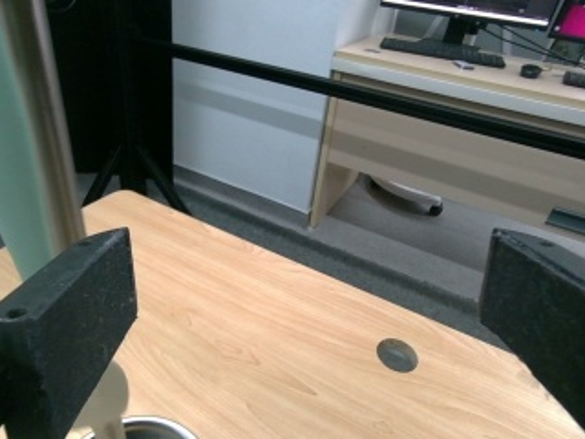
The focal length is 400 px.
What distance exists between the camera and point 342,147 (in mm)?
1549

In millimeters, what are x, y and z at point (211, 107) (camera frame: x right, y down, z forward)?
(-350, -482, 1684)

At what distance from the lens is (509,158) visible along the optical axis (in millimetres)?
1309

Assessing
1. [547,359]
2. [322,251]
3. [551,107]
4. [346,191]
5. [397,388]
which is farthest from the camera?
[346,191]

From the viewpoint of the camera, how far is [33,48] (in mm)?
84

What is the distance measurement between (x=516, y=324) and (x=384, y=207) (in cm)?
196.0

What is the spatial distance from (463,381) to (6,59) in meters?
0.518

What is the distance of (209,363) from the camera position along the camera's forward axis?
0.445m

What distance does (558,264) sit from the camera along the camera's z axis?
0.078 m

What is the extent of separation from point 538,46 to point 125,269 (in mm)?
2000

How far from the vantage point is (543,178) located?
129.1 centimetres

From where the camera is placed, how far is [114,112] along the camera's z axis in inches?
58.05

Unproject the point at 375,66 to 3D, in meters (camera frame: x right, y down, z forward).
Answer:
(0.267, -0.494, 1.296)

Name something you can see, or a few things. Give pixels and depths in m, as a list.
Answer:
- pole (46, 117): 0.091 m
- black bar (397, 101): 1.026 m
- desk (490, 74): 1.293 m

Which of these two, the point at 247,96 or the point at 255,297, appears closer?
the point at 255,297

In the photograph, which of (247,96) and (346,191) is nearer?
(247,96)

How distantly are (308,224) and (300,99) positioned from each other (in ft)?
1.741

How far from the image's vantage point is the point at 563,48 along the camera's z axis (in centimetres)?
160.5
